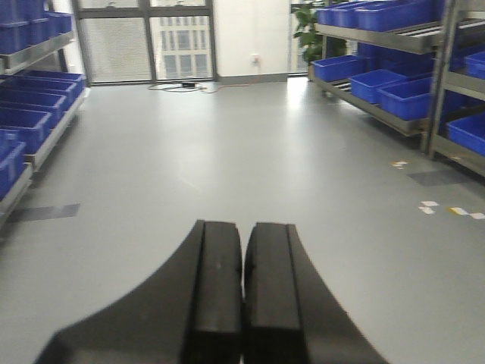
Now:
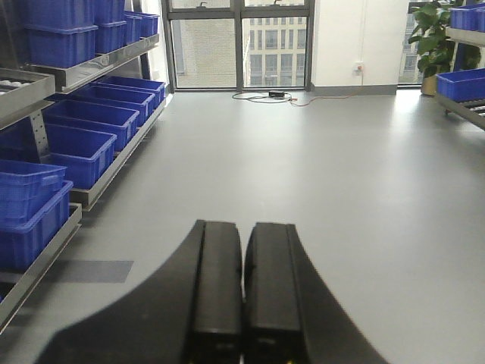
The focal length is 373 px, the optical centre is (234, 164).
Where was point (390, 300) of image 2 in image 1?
[389, 298]
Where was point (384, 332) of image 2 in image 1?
[383, 330]
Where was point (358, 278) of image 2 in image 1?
[357, 276]
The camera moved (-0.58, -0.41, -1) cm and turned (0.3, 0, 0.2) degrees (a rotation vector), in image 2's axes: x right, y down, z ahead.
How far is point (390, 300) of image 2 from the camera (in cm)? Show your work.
Same point in image 1: (389, 298)
Lens distortion: small
Without the rotation = (389, 298) rotated by (-0.3, 0, -0.2) degrees = (390, 300)
Parallax in x = 390 - 390 = 0 px, too small to triangulate
Depth by eye ≈ 136.3 cm
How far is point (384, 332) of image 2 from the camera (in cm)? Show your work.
Same point in image 1: (383, 330)
Lens distortion: small
Without the rotation = (383, 330) rotated by (-0.3, 0, -0.2) degrees = (384, 332)
Parallax in x = 384 - 384 = 0 px, too small to triangulate
Depth by eye ≈ 123.9 cm
